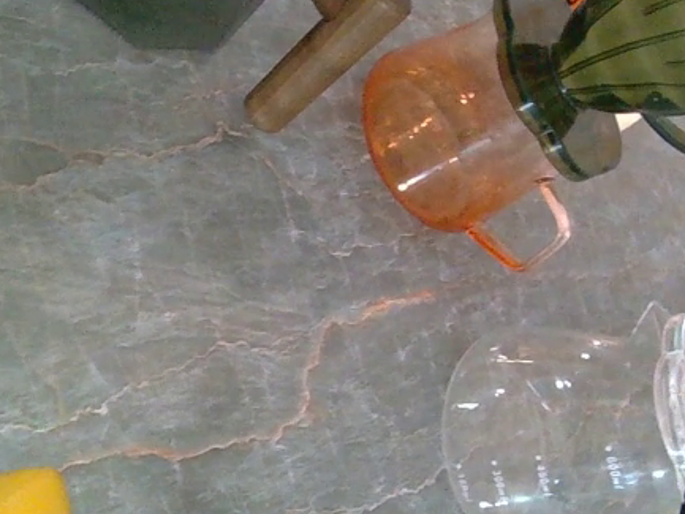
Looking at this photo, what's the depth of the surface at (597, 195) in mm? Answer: 486
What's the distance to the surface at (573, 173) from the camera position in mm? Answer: 262
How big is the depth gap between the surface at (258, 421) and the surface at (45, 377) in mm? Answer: 44
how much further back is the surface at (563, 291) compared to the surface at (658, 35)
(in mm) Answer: 200
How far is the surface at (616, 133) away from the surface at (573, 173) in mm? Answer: 54
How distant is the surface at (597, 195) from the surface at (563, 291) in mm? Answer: 115
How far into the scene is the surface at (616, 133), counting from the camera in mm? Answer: 297
